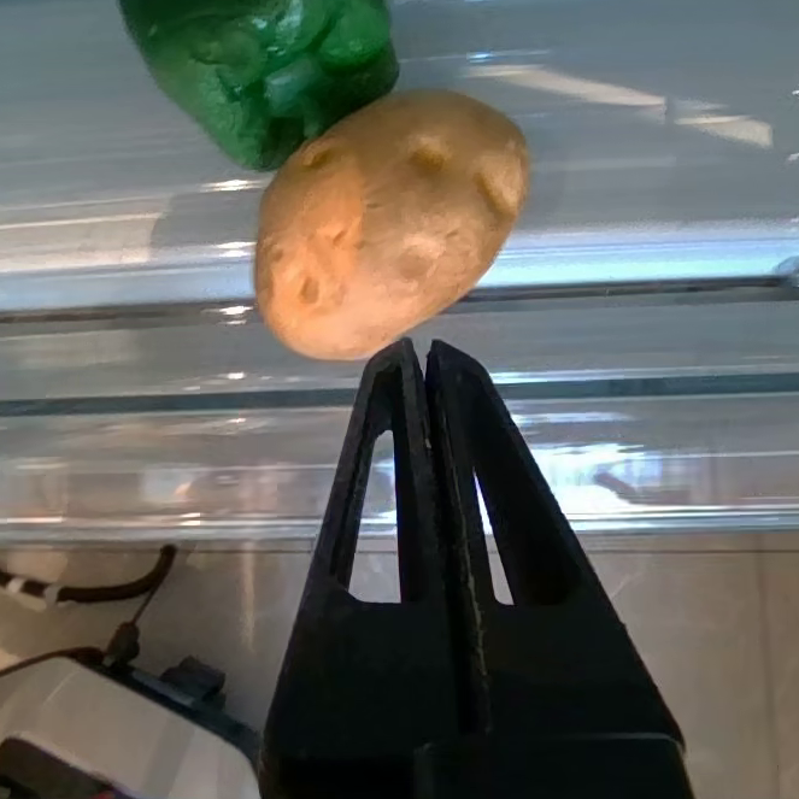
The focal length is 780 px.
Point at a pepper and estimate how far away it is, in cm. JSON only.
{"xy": [260, 29], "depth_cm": 23.4}
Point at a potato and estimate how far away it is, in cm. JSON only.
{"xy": [394, 198], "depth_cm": 22.1}
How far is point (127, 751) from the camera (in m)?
0.887
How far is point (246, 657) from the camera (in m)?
1.100
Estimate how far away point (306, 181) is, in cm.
22.8
